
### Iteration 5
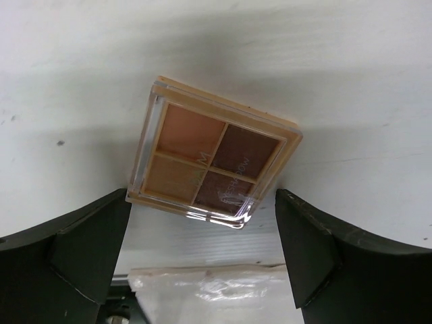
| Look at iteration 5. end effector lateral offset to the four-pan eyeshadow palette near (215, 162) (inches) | 0.3 right |

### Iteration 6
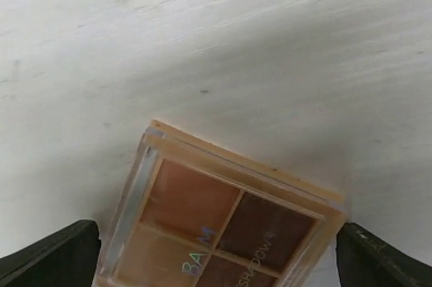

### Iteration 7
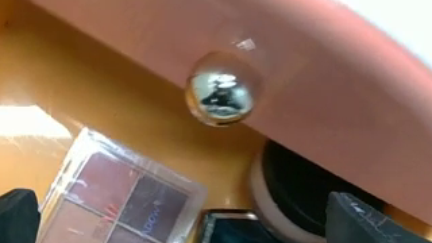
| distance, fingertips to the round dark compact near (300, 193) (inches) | 3.8 |
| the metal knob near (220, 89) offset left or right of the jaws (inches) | 0.5 right |
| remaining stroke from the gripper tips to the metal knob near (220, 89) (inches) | 1.2 |
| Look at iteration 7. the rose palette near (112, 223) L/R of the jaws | left |
